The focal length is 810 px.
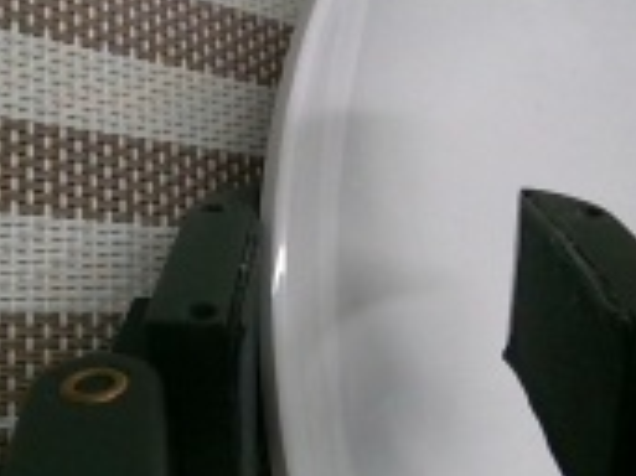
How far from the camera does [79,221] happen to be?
0.098m

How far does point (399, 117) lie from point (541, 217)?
1.37 inches

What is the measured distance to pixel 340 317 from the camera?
99 millimetres

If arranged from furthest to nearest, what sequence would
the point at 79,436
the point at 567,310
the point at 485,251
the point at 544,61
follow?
the point at 544,61
the point at 485,251
the point at 567,310
the point at 79,436

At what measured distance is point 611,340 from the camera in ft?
0.234

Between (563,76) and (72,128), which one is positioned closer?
(72,128)

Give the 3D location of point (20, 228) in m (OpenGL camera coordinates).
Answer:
(-0.034, 0.001, -0.094)

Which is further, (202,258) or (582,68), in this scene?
(582,68)

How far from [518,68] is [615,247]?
80mm

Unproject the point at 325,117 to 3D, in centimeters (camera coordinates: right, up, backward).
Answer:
(0.1, 1.4, -9.2)

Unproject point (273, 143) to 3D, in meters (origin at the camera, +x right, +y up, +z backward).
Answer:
(-0.005, 0.010, -0.087)

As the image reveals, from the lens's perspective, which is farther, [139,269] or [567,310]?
[139,269]

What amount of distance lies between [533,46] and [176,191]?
0.087 m

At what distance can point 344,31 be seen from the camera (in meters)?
0.098

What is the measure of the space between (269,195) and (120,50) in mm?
36

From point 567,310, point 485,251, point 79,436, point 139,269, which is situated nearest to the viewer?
point 79,436

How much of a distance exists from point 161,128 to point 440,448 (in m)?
0.056

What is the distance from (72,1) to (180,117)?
0.80 inches

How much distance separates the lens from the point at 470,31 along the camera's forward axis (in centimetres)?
13.9

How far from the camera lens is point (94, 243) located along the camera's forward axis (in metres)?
0.099

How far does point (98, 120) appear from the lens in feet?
0.337

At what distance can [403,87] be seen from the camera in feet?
0.390

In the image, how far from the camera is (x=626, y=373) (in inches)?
2.73
